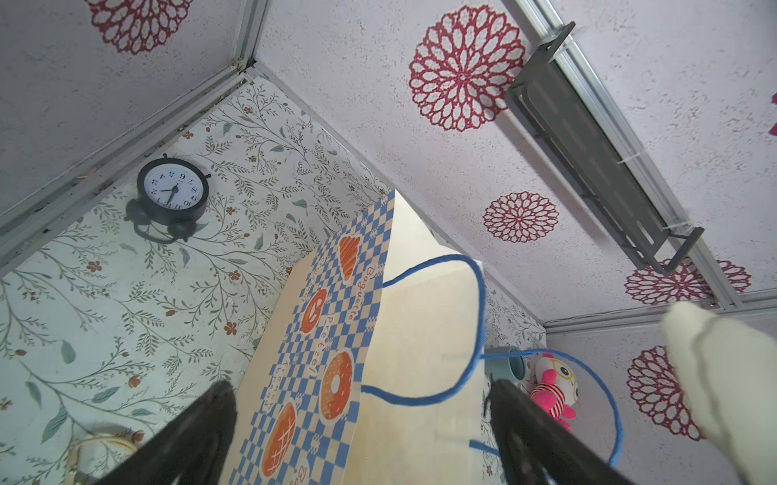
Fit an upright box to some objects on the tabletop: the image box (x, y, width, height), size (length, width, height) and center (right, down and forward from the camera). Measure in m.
black alarm clock: [125, 155, 85, 89], [0.110, 0.087, 0.038], [-0.314, -0.057, 0.370] m

